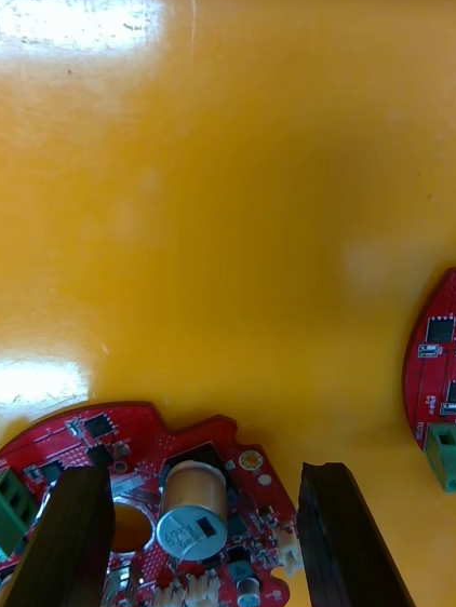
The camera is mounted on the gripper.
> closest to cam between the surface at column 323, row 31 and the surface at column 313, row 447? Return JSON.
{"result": "surface at column 323, row 31"}
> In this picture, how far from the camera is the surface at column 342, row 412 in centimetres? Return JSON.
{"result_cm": 11.3}
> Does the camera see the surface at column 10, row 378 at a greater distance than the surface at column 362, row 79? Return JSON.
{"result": true}
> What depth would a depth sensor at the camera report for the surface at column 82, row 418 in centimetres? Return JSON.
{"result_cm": 10.6}
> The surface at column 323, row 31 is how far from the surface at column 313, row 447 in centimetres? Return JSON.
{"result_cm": 9.9}
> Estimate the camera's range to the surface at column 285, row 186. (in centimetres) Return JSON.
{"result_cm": 8.4}
